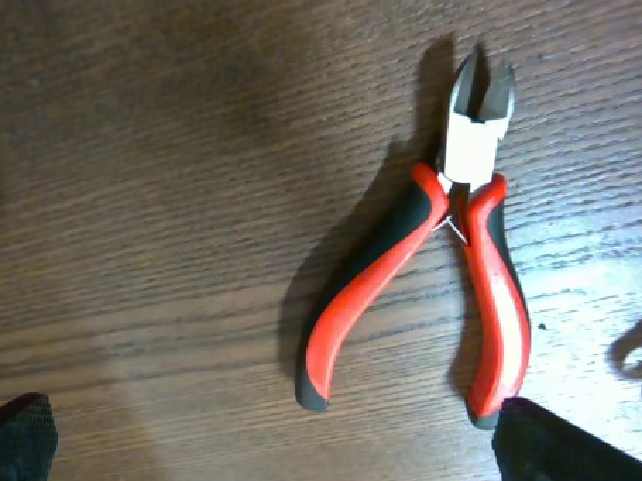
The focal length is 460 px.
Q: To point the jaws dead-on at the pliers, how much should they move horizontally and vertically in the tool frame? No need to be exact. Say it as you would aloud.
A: Forty-nine millimetres to the right; thirty-four millimetres up
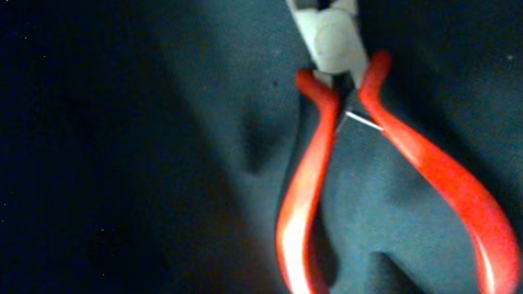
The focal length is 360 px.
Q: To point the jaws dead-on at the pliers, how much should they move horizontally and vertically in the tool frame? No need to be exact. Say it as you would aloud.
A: Eight millimetres to the right; sixty millimetres up
